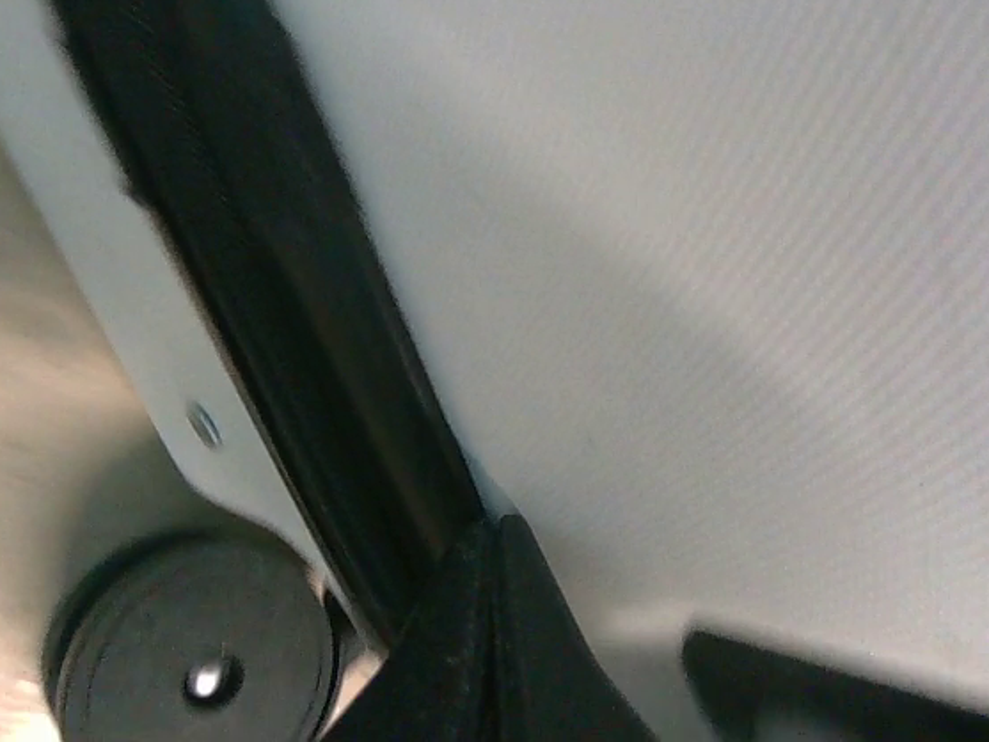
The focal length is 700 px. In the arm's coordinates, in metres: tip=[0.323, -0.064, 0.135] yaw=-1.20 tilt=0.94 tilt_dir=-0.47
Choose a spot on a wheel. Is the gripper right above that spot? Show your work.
Wheel: pixel (192, 663)
Spot straight below the gripper: (157, 475)
Gap right in the image ≈ 0.004 m
Gap up in the image ≈ -0.045 m
Image right, in the arm's axes = (cos(yaw), sin(yaw)) = (cos(-1.20), sin(-1.20)) = (0.362, -0.932)
Image up, in the arm's axes = (-sin(yaw), cos(yaw)) = (0.932, 0.362)
Move = gap right × image right + gap up × image up = 0.004 × (0.362, -0.932) + (-0.045) × (0.932, 0.362) = (-0.040, -0.020) m
Target = tip + move = (0.323, -0.064) + (-0.040, -0.020) = (0.283, -0.084) m
Length of the move = √((-0.040)² + (-0.020)²) = 0.045 m
Lined up (within 0.02 m)? 0.045 ≥ 0.02, so no
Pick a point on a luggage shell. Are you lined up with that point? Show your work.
Luggage shell: pixel (716, 210)
Spot straight below the gripper: (157, 475)
Gap right in the image ≈ -0.015 m (as if seen from straight overhead; perspective puts the point's pixel right of the landing spot)
Gap up in the image ≈ 0.038 m
Image right, in the arm's axes = (cos(yaw), sin(yaw)) = (cos(-1.20), sin(-1.20)) = (0.362, -0.932)
Image up, in the arm's axes = (-sin(yaw), cos(yaw)) = (0.932, 0.362)
Move = gap right × image right + gap up × image up = -0.015 × (0.362, -0.932) + 0.038 × (0.932, 0.362) = (0.030, 0.028) m
Target = tip + move = (0.323, -0.064) + (0.030, 0.028) = (0.353, -0.036) m
Length of the move = √(0.030² + 0.028²) = 0.041 m
Lined up (within 0.02 m)? 0.041 ≥ 0.02, so no
